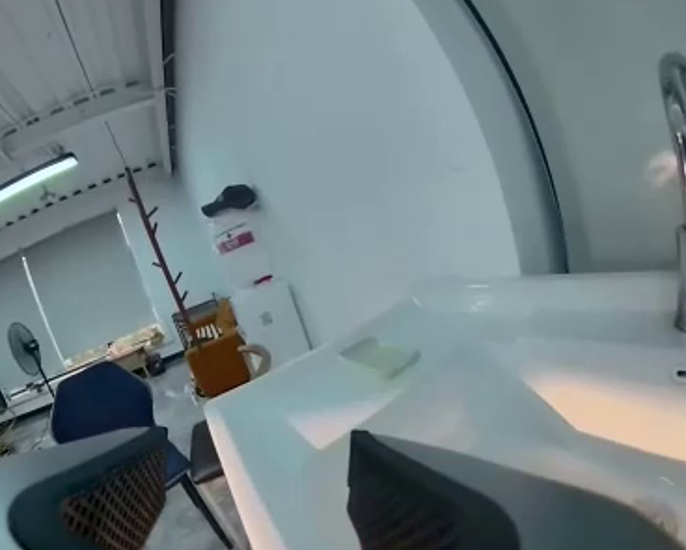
1. Find the difference in distance from the camera, the point at x=295, y=265 versus the point at x=368, y=168.
a: 2.1 m b: 1.1 m c: 0.6 m d: 4.2 m
c: 0.6 m
2. Find the difference in distance from the camera, the point at x=8, y=215 versus the point at x=82, y=79.
a: 0.6 m b: 0.3 m c: 0.4 m d: 0.2 m
a: 0.6 m
3. Find the difference in distance from the camera, the point at x=148, y=295 versus the point at x=163, y=97.
a: 1.8 m b: 1.2 m
b: 1.2 m
4. What distance is there between the point at x=157, y=45 and the point at x=368, y=168?
a: 1.1 m b: 2.1 m
b: 2.1 m
5. How far off is the point at x=157, y=45 from whoever took this picture?
a: 1.4 m b: 0.8 m
a: 1.4 m
6. How distant is the point at x=82, y=79 from the point at x=295, y=265?
a: 2.4 m b: 3.7 m
a: 2.4 m
